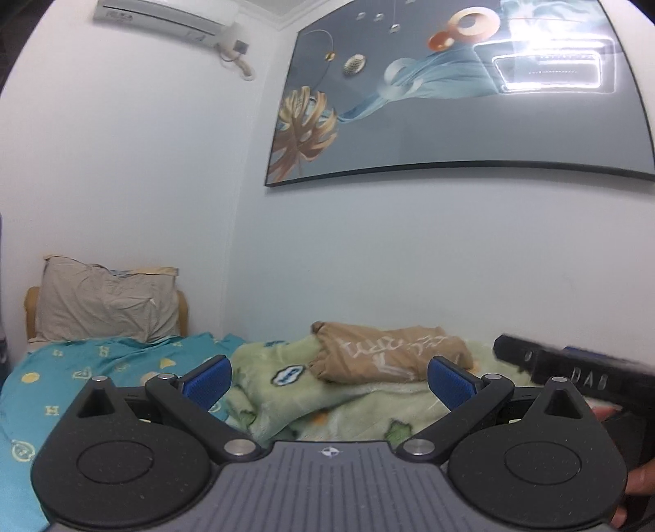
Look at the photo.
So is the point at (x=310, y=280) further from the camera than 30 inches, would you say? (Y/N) Y
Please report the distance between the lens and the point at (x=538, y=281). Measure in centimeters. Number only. 53.9
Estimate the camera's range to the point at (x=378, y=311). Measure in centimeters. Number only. 86.5
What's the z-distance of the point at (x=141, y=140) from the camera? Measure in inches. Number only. 45.6
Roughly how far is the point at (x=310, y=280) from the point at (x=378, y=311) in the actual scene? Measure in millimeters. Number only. 329
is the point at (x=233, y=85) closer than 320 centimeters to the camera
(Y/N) Y
